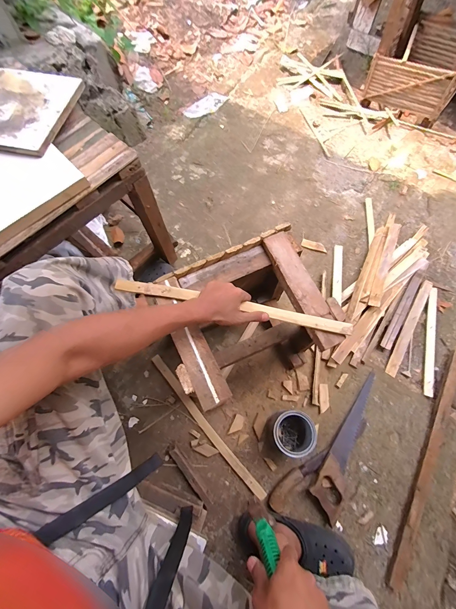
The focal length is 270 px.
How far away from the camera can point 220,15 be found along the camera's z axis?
5.226 feet

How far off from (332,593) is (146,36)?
2.298m

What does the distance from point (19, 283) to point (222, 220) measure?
0.818 metres

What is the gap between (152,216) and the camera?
705mm

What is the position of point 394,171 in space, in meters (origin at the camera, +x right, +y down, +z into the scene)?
(0.724, -0.579, 1.169)

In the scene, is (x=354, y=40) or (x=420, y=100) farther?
(x=354, y=40)

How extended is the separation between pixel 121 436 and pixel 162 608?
9.24 inches

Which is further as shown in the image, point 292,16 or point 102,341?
point 292,16

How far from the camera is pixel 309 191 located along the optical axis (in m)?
1.140

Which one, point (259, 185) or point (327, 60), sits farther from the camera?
point (327, 60)

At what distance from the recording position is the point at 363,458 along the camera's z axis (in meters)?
0.776

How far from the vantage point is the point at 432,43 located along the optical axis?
1.286 metres

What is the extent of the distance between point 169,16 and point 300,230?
157.8 cm

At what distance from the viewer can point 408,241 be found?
3.218ft

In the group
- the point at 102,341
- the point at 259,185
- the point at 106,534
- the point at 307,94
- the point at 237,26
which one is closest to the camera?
the point at 102,341

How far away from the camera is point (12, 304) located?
38.0 cm

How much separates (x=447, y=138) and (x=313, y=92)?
0.669m

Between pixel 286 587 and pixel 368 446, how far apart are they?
594 mm

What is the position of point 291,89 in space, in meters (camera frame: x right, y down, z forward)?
(0.324, -1.094, 1.369)

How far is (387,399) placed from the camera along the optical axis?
0.859m

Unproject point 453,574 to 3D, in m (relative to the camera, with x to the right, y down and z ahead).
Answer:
(0.600, 0.717, 0.713)

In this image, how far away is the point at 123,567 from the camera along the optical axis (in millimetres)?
377

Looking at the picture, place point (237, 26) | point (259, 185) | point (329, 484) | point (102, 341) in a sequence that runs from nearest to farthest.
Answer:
point (102, 341), point (329, 484), point (259, 185), point (237, 26)
